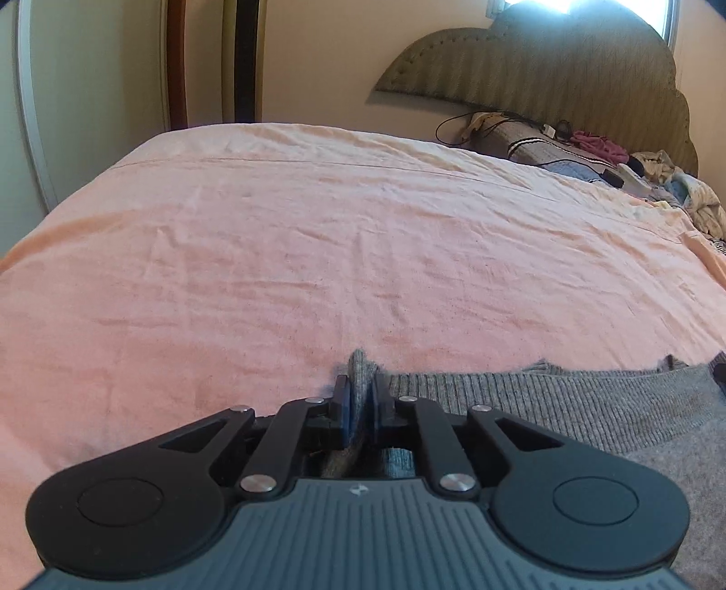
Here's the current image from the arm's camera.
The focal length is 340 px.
Query: Looking at this photo, what's the depth of the point at x=227, y=84?
(A) 26.4cm
(B) 82.8cm
(C) 46.8cm
(D) 14.9cm
Result: B
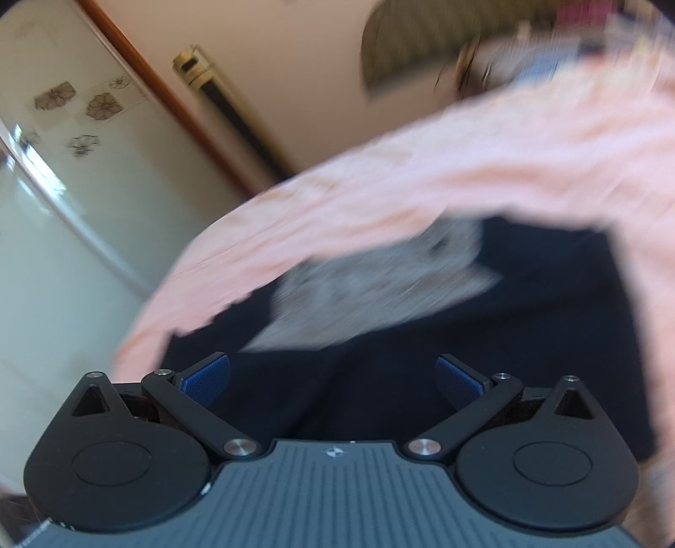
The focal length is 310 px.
Query: Looking at this photo, what's the depth of the point at x=238, y=319?
(A) 75.2cm
(B) 34.5cm
Result: B
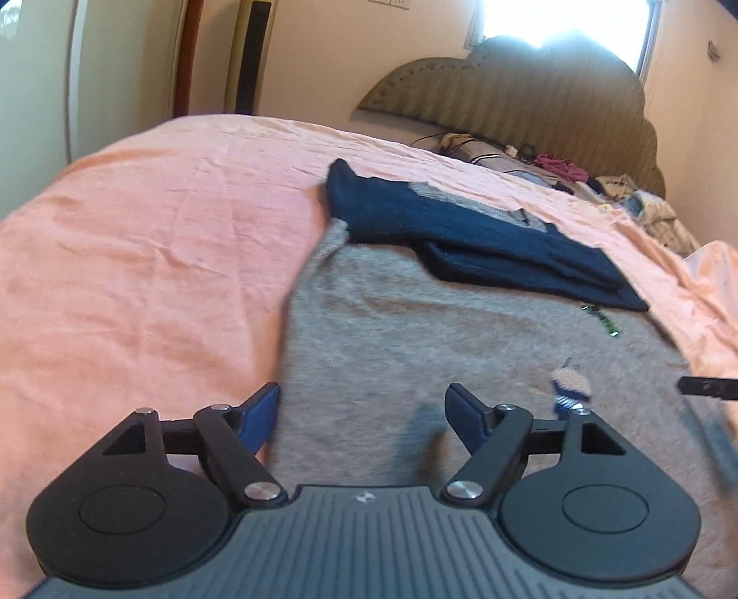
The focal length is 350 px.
Query: Looking at this photo, what's the depth of the point at x=116, y=258?
(A) 19.2cm
(B) 27.3cm
(C) 13.5cm
Result: A
